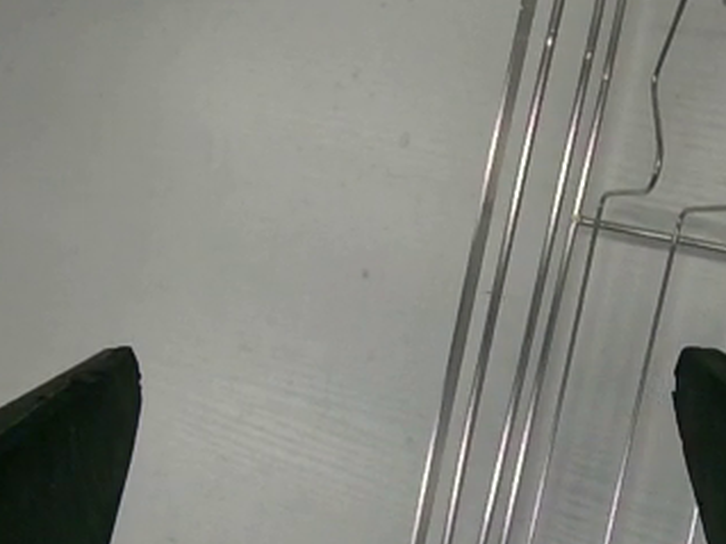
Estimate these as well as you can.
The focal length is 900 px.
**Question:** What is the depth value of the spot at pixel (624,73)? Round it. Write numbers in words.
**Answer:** thirty-seven centimetres

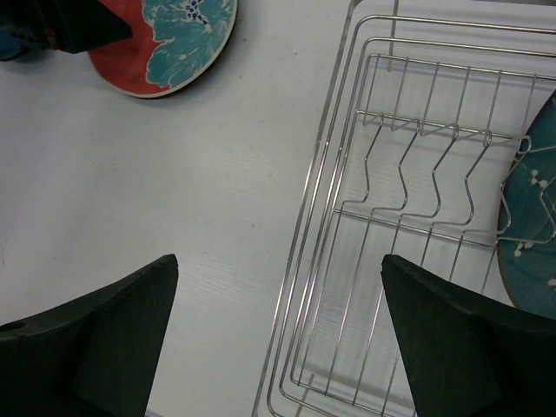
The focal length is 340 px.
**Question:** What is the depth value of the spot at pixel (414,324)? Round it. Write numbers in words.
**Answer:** eleven centimetres

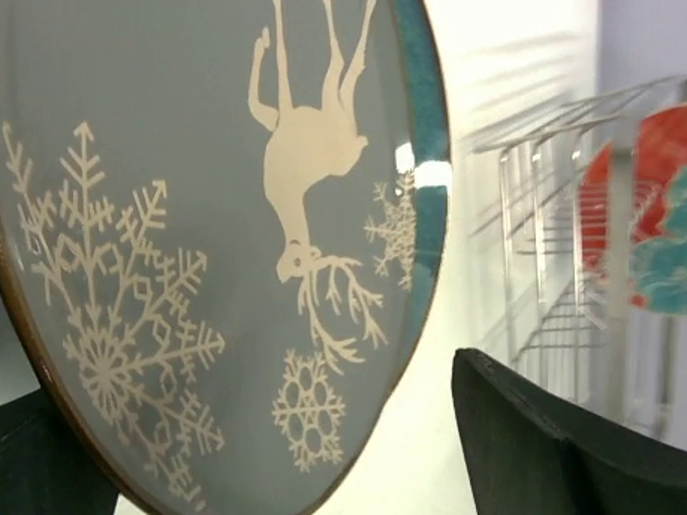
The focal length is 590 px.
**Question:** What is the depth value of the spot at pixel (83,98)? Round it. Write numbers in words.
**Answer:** thirteen centimetres

